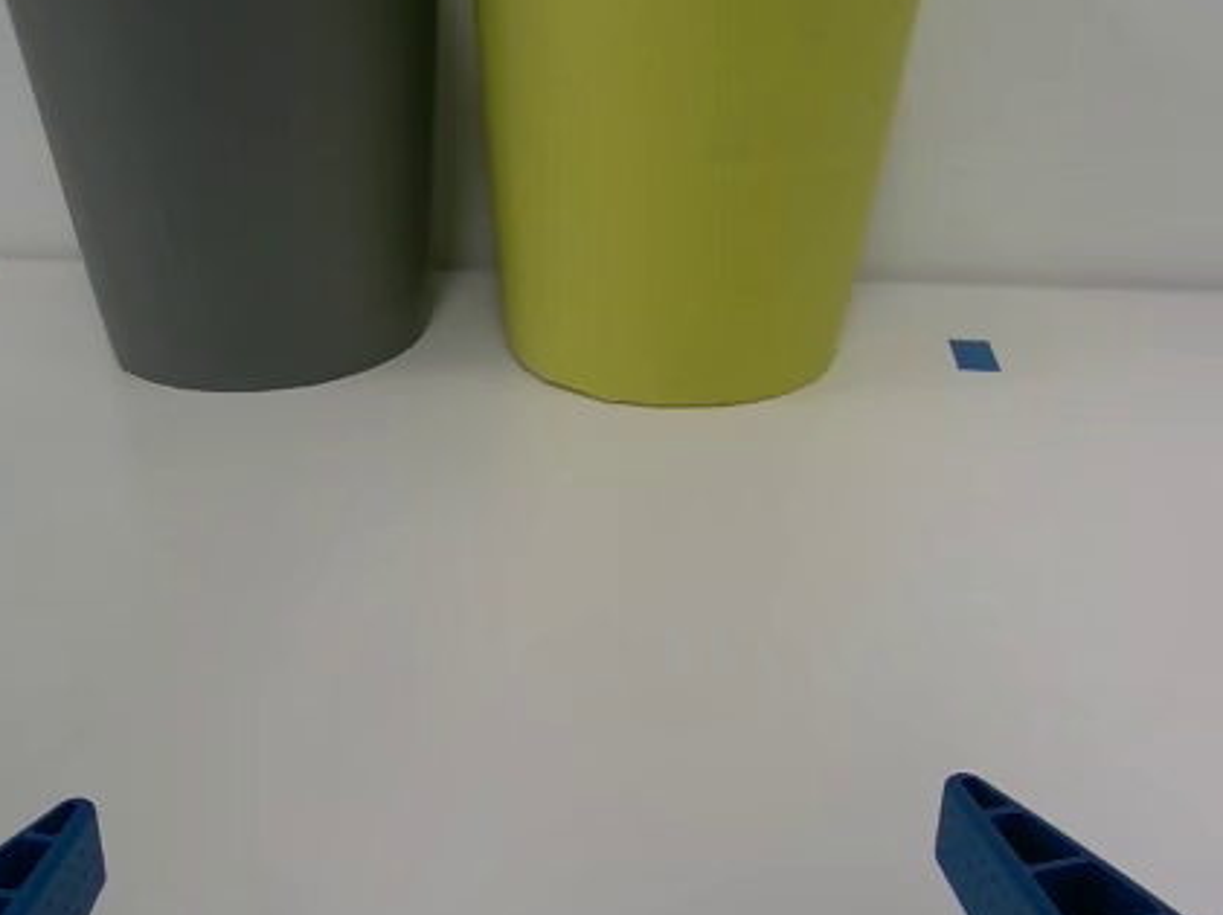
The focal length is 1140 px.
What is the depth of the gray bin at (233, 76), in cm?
47.6
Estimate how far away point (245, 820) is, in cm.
28.3
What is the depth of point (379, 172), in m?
0.493
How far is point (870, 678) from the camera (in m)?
0.329
